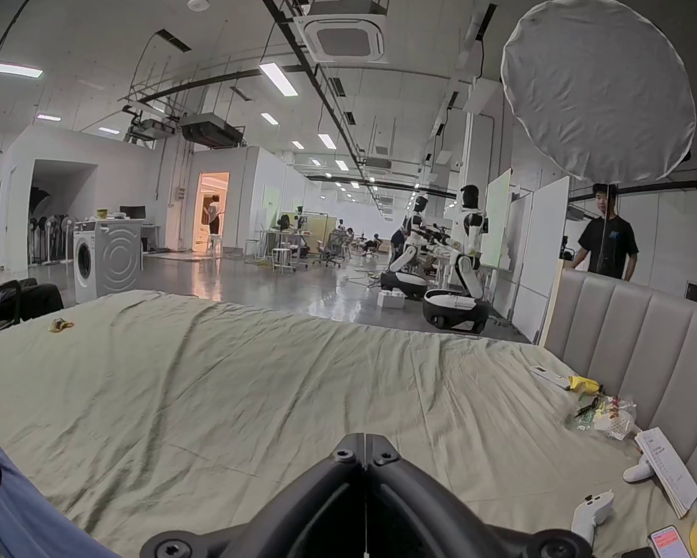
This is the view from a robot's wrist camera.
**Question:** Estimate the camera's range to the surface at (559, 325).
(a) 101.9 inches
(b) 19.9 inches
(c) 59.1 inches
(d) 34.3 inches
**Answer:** d

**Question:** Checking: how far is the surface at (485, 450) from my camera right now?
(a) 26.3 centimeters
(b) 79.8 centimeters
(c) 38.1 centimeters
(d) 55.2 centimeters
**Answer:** c

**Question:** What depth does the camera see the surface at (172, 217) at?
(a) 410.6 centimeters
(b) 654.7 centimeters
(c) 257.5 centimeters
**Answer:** b

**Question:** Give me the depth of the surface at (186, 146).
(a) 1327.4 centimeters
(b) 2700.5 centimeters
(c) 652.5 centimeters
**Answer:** c

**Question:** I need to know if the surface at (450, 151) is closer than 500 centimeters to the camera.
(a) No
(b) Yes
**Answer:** a

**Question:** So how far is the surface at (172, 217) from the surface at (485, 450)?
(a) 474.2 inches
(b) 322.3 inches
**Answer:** b

